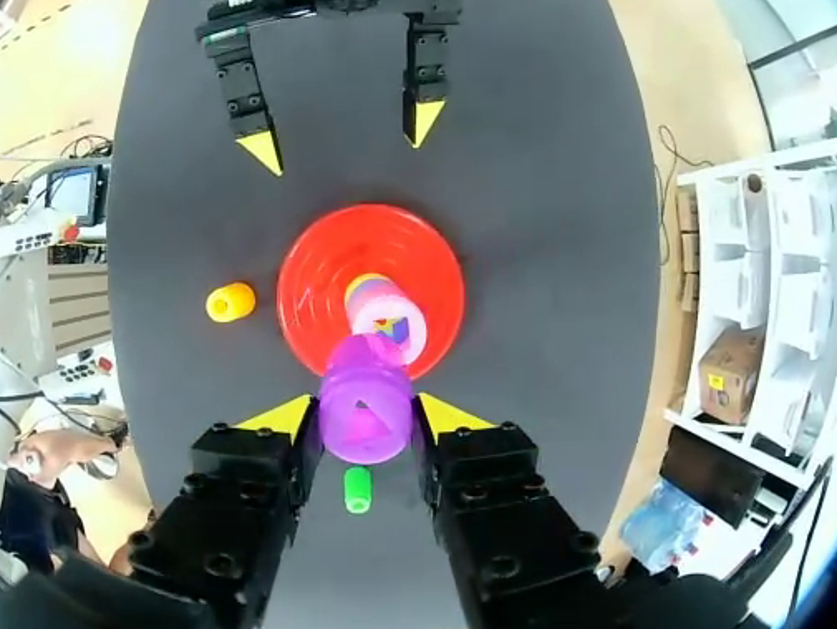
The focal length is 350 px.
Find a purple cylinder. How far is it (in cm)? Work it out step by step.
Position in the image: (368, 390)
Opposite edges: (320, 399), (411, 399)
Size in the image = 411 − 320 = 91 px
True size ≈ 2.8 cm
Distance from the camera = focal length × true size ÷ size in the image = 350 × 2.8 ÷ 91 = 10.8 cm
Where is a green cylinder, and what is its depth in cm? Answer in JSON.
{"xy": [357, 478], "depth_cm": 31.8}
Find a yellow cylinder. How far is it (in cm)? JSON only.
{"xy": [231, 301], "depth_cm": 26.9}
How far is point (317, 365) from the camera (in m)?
0.304
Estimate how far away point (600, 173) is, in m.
0.329
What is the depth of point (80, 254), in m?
0.884
